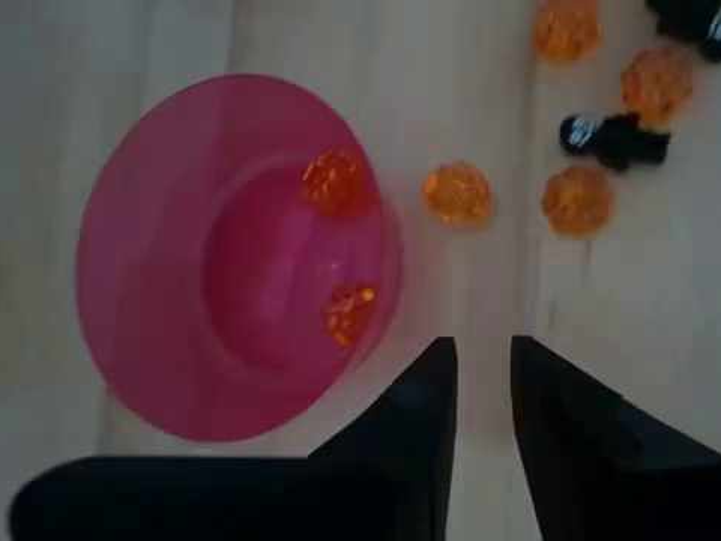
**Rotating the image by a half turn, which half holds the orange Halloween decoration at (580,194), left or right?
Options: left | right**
left

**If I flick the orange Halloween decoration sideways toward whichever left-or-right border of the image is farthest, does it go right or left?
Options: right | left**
left

